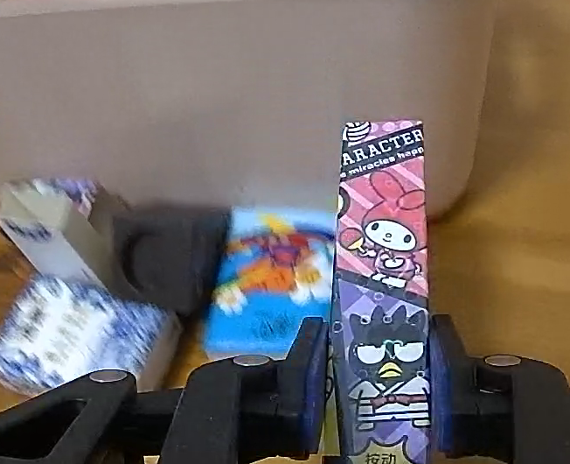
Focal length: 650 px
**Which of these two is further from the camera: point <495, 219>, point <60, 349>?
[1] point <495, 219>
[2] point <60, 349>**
1

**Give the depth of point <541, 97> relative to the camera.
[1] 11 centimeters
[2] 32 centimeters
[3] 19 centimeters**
2

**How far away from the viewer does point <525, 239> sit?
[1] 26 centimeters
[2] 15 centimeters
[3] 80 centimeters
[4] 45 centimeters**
1

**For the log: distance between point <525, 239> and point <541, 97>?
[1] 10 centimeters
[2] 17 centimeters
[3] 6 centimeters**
1

